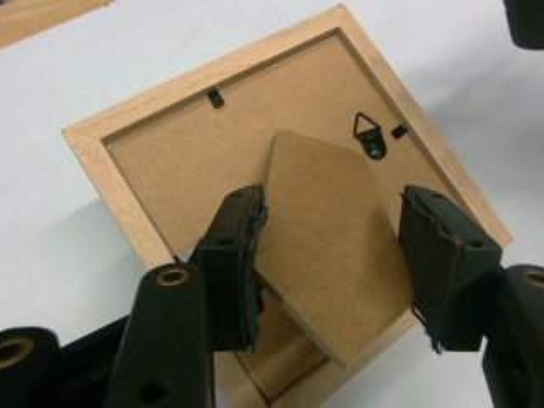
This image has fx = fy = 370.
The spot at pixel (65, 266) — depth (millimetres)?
177 mm
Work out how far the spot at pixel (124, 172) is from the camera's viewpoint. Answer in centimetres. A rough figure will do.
12 cm
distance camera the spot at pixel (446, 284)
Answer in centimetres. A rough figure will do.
7 cm
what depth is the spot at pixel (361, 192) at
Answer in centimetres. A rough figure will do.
10 cm
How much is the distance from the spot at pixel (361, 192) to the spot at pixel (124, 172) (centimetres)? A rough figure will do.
7 cm
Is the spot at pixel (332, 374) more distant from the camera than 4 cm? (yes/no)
yes
